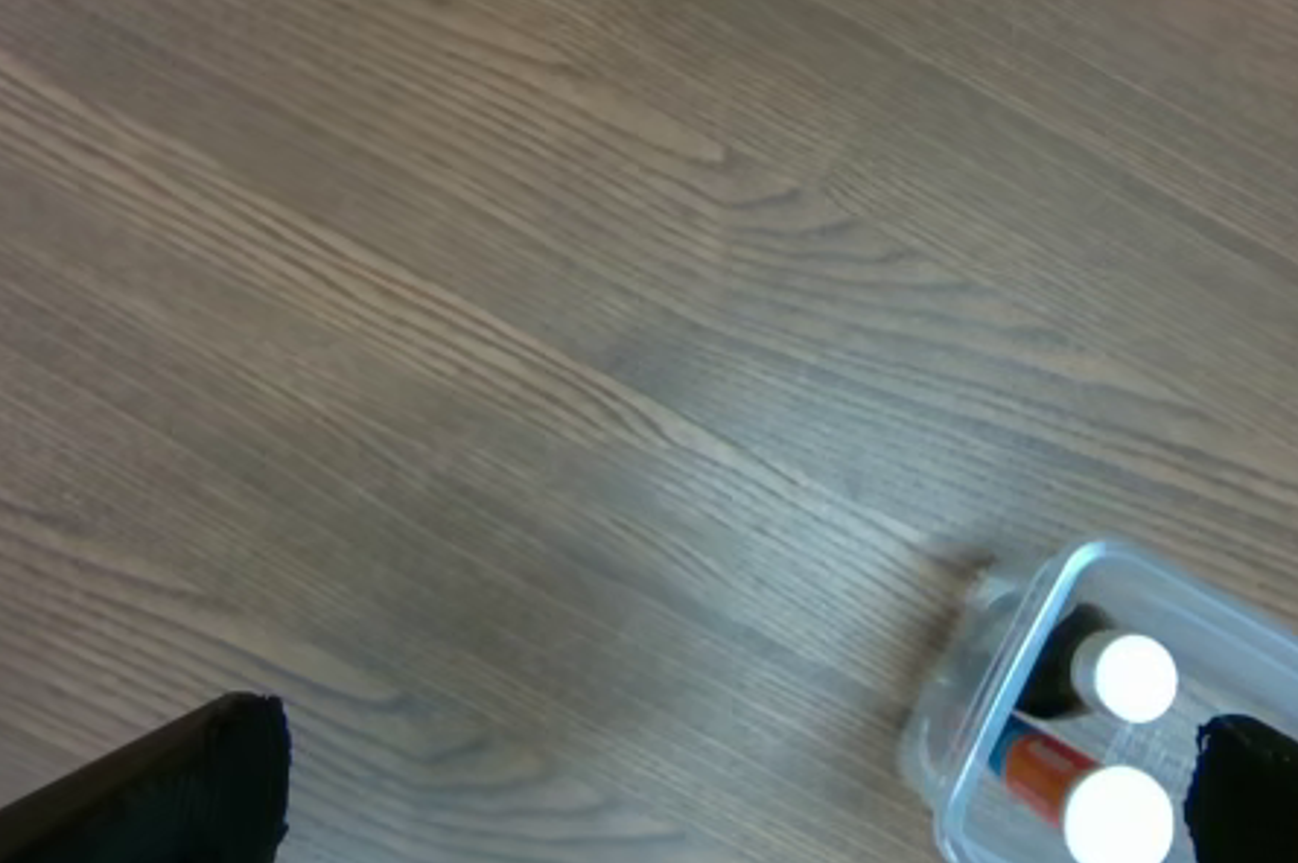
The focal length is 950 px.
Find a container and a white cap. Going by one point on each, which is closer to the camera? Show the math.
Container: at (1252, 674), depth ~ 44.4 cm
White cap: at (1124, 672), depth ~ 32.2 cm
Comparison: 32.2 < 44.4
Answer: white cap
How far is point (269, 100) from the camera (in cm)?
42.4
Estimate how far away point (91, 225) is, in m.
0.408
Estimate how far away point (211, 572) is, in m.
0.397
